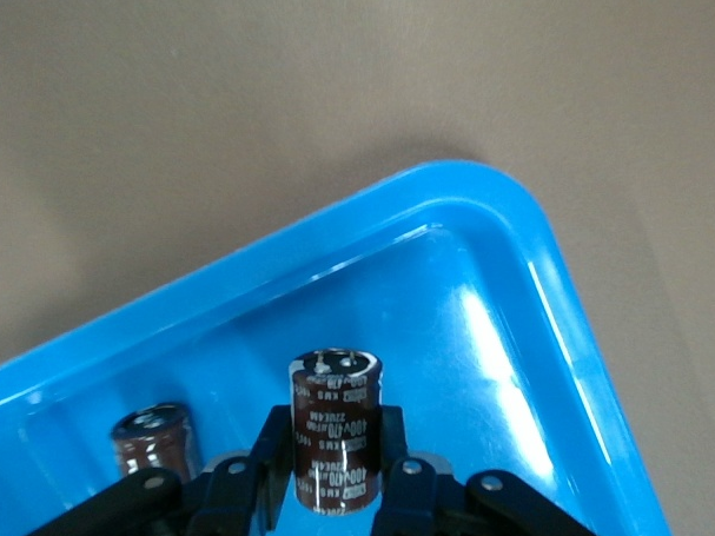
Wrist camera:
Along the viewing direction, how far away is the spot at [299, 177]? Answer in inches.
about 7.2 in
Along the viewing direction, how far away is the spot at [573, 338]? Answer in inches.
about 6.1 in
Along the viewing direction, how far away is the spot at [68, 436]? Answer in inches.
about 8.0 in
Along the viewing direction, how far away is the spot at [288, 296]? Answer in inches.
about 7.3 in
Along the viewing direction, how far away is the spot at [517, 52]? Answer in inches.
about 6.7 in
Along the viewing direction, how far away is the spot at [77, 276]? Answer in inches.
about 7.7 in
